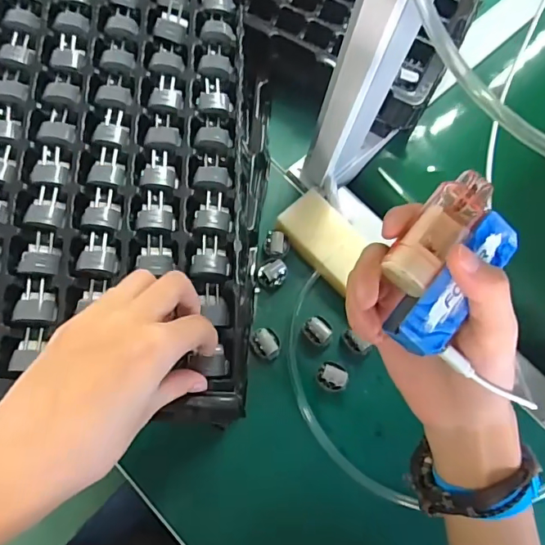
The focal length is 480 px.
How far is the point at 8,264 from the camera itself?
308 mm

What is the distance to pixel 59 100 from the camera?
0.350 meters

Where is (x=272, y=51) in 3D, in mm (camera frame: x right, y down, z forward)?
(0, -224, 484)

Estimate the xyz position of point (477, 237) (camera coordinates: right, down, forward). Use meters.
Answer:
(0.100, -0.017, 0.234)

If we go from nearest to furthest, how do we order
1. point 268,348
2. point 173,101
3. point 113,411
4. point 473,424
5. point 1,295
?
point 113,411 → point 473,424 → point 1,295 → point 173,101 → point 268,348

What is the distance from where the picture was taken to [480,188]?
0.250m

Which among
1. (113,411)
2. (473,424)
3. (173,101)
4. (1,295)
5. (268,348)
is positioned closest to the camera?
(113,411)

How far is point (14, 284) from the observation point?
0.306 meters

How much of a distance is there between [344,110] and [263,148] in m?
0.116

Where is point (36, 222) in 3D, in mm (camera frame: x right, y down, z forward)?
(-158, -34, 320)

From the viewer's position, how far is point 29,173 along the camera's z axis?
0.328m

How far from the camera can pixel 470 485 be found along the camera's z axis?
28.3 centimetres

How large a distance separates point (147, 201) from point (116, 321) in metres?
0.122

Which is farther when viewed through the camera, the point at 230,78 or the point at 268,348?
the point at 268,348

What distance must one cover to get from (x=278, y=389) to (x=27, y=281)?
0.755ft

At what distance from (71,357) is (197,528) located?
0.897 feet

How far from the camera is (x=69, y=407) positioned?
8.35 inches

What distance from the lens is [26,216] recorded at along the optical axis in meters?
0.320

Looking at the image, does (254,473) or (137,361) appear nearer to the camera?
(137,361)

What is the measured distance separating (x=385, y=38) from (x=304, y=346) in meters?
0.259

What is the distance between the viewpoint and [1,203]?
0.323 metres

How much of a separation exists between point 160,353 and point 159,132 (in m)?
0.182
